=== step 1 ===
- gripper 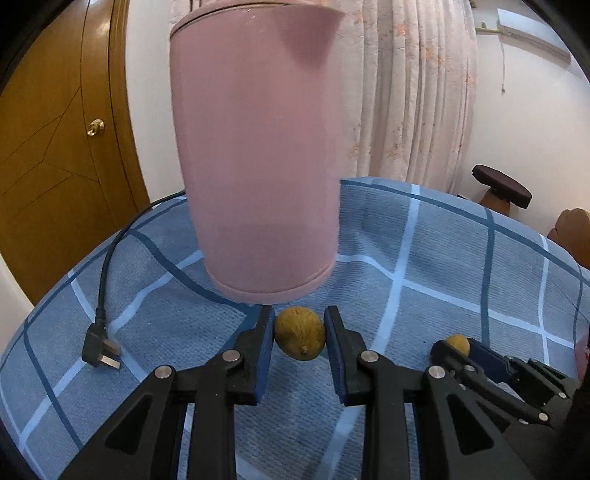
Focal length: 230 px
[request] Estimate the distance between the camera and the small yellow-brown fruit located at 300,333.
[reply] ~4.0 in.
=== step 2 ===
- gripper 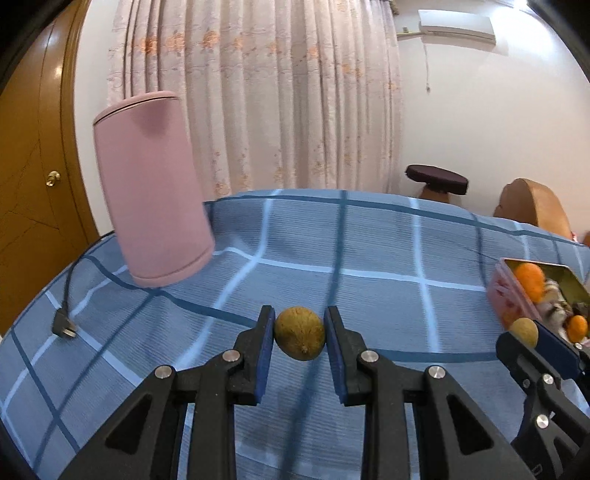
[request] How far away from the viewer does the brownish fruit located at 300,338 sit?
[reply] ~4.0 in.
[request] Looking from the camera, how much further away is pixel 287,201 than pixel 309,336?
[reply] ~8.5 in.
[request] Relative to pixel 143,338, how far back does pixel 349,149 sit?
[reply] ~52.3 in.
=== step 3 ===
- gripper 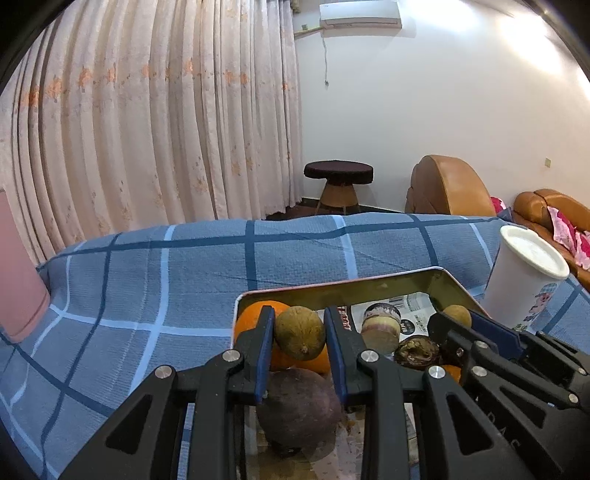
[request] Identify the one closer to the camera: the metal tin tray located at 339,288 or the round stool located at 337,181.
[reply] The metal tin tray.
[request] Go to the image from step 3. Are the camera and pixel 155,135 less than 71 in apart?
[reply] Yes.
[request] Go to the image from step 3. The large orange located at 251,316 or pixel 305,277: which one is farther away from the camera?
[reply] Pixel 305,277.
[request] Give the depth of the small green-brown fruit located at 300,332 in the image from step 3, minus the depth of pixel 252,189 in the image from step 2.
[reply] -39.5 in.
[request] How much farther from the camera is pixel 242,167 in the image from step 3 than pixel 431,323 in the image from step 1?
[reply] 54.1 in.
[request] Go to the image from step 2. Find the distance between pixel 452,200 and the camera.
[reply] ~78.7 in.
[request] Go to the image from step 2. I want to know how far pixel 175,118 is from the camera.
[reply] ~7.6 in.
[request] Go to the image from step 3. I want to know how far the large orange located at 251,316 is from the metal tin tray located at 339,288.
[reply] ~3.4 in.
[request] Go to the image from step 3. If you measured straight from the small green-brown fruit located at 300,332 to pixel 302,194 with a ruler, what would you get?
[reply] ~99.9 in.
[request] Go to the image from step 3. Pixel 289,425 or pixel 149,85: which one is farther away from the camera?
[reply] Pixel 149,85.
